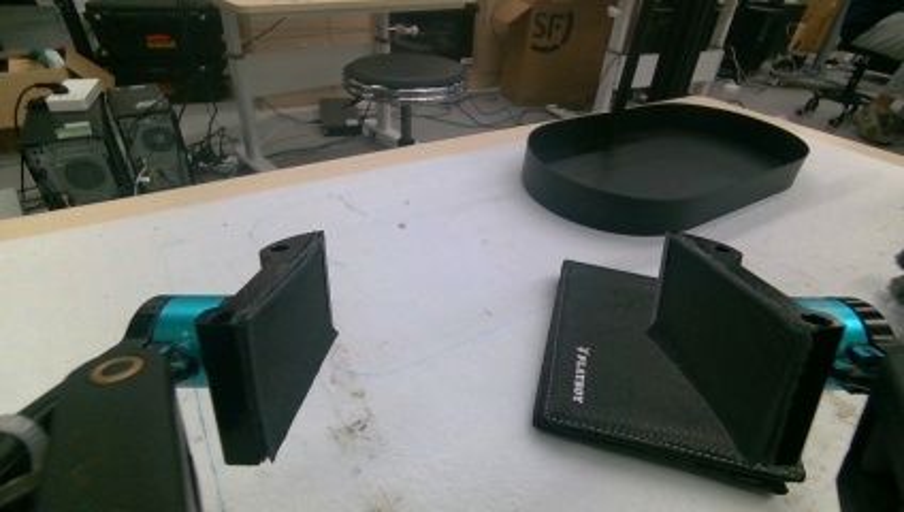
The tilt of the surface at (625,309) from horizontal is 3 degrees.
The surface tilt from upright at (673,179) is 89 degrees.
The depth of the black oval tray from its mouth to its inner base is 1.2 inches.
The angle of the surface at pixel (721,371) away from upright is 1 degree.
